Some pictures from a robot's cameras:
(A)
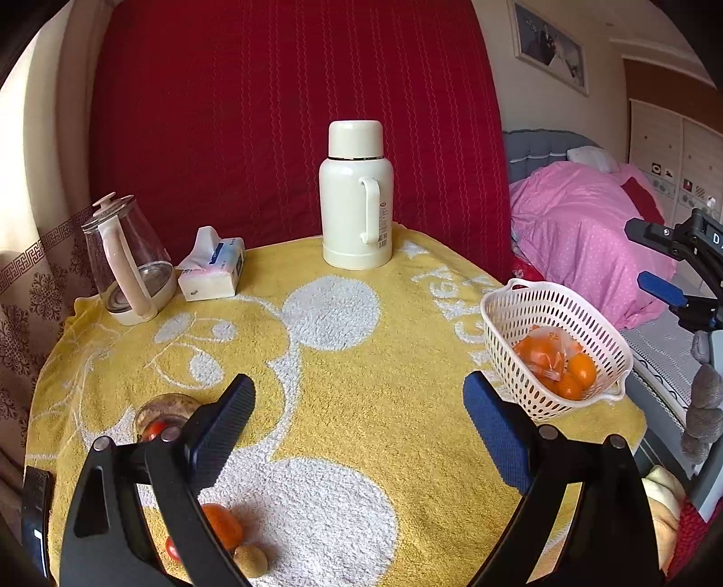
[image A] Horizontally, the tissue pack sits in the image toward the left.
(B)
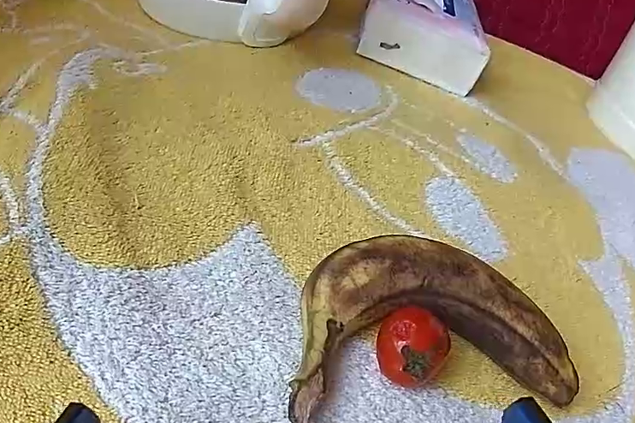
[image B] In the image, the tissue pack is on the right.
